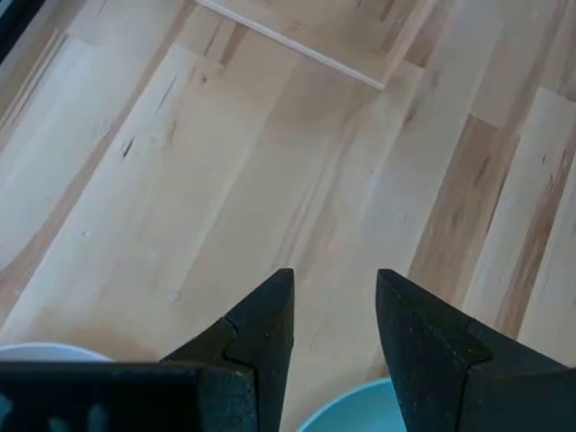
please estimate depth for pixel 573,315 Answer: That's 26.6 cm.
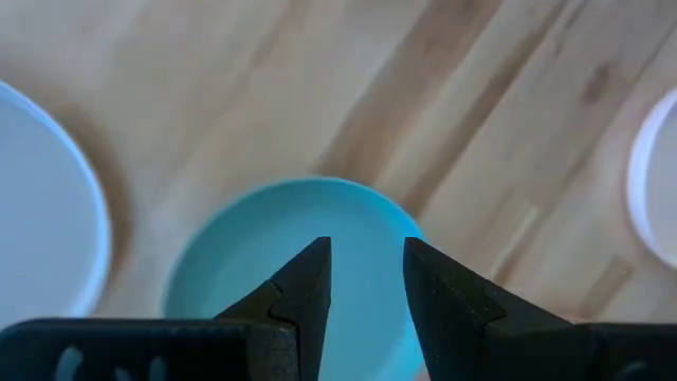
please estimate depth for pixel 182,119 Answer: That's 21.2 cm.
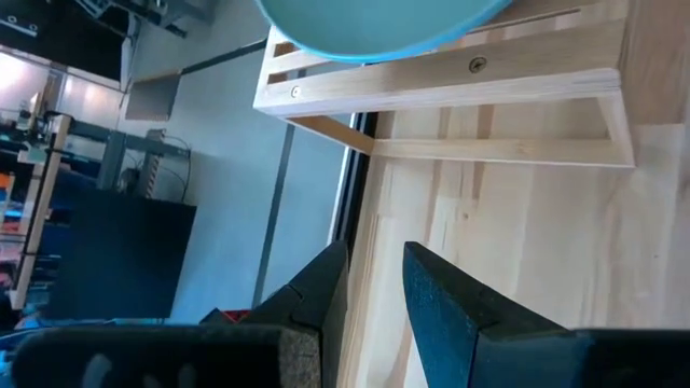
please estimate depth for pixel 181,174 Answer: That's 289.7 cm.
